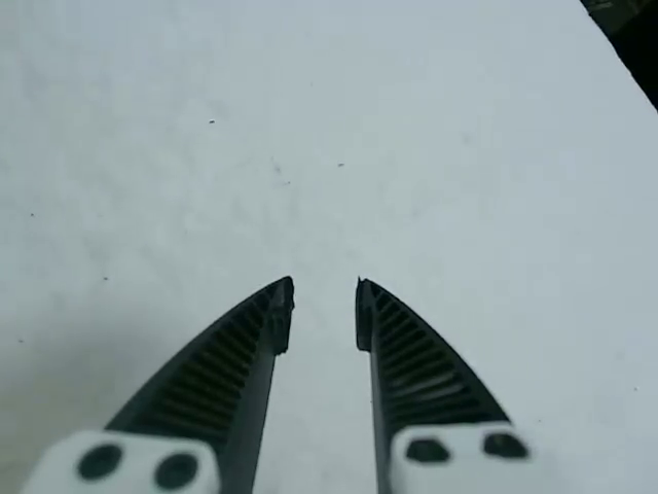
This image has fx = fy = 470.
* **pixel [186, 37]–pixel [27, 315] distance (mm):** 154
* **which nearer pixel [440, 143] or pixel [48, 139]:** pixel [48, 139]
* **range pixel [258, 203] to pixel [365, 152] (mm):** 70
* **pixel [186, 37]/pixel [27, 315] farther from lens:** pixel [186, 37]
